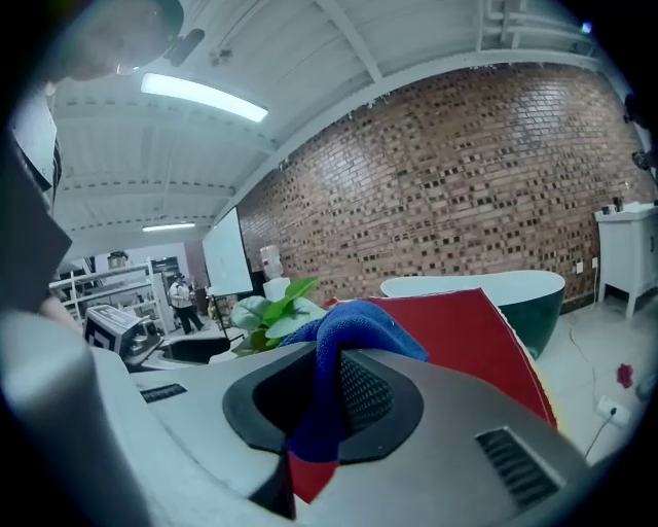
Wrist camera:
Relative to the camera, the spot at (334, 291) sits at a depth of 7.2 ft.
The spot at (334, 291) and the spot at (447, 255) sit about 4.9 ft from each other.
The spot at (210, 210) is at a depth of 14.4 ft.
